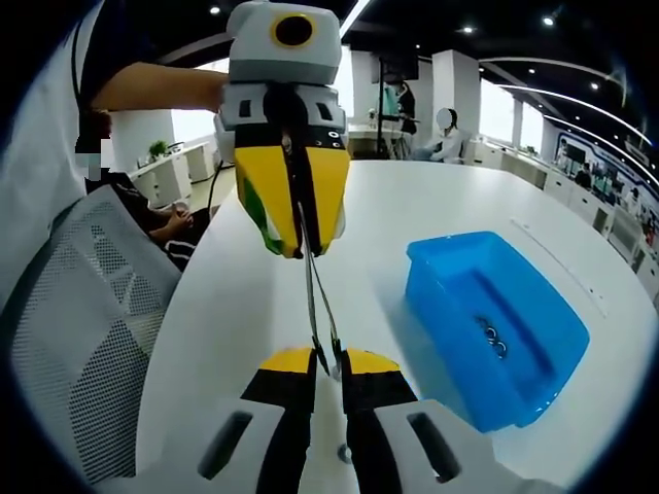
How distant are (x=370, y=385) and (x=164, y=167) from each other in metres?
3.55

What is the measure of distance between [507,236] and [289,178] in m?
0.38

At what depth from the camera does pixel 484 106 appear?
3045 millimetres

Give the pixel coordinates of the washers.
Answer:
(492, 338)

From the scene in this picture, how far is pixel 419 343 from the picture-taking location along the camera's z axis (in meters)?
0.15

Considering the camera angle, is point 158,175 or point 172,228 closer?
point 172,228

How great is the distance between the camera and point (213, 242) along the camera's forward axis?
28.8 cm

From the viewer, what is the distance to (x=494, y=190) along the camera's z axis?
481 mm

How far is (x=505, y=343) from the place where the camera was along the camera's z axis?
13.6 centimetres

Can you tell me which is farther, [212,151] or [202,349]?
[212,151]

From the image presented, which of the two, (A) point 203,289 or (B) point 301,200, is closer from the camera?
(B) point 301,200

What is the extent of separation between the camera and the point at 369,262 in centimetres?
24.1

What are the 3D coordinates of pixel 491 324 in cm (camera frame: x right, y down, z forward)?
(15.1, 6.9, 15.5)

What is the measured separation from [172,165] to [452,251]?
3.45 m

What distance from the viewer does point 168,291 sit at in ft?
0.69

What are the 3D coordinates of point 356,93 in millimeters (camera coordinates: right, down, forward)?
(478, -2946, 3237)

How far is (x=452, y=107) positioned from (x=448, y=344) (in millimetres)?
4432

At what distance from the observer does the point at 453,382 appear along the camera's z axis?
0.12 m

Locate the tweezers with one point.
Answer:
(311, 296)
